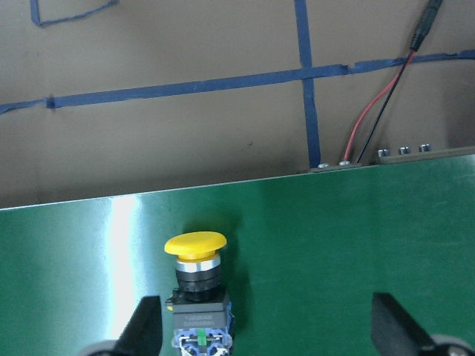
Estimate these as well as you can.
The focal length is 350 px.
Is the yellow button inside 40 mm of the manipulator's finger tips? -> no
